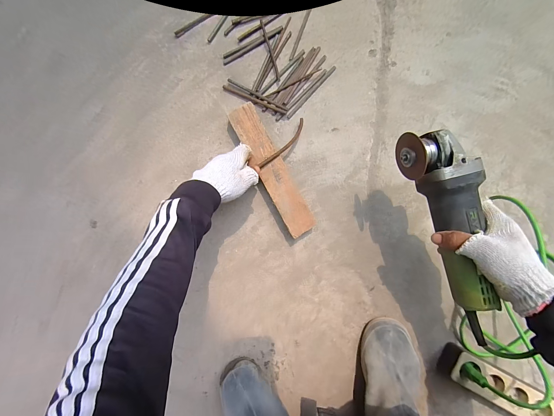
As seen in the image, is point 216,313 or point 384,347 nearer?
point 384,347

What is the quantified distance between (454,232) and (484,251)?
0.130 feet

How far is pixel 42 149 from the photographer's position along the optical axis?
1.778 feet

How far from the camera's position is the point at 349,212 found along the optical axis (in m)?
0.518

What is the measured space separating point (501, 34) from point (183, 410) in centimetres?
102.1

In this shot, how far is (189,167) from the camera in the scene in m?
0.524

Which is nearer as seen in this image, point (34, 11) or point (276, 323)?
point (276, 323)

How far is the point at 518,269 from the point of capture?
0.303 m

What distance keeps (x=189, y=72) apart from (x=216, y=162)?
0.917 ft

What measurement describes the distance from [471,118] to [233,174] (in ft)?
1.681

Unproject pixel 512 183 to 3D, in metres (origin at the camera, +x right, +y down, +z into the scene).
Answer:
(0.485, -0.050, 0.514)

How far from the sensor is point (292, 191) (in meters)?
0.483

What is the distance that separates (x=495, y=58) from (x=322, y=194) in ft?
1.554

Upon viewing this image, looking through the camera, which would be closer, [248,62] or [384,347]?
[384,347]

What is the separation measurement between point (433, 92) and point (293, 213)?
1.302 feet

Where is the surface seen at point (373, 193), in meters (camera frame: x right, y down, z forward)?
(0.201, -0.031, 0.521)

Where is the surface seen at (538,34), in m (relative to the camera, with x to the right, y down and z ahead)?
(0.555, -0.368, 0.529)

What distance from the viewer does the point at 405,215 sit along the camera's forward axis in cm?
51.4

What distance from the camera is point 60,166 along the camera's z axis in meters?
0.533

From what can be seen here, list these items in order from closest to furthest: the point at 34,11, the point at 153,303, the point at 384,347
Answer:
the point at 153,303 → the point at 384,347 → the point at 34,11

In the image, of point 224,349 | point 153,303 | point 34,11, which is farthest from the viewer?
point 34,11

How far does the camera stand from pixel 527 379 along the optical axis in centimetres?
48.8

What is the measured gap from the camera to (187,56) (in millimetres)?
542
